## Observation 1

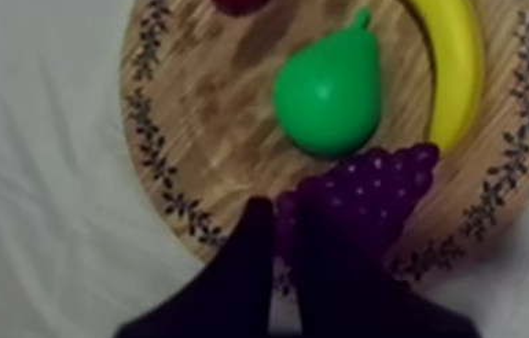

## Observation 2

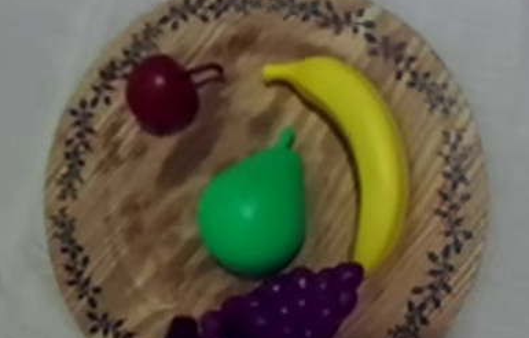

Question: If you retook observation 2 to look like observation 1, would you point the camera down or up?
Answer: down

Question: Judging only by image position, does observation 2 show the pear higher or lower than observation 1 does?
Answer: lower

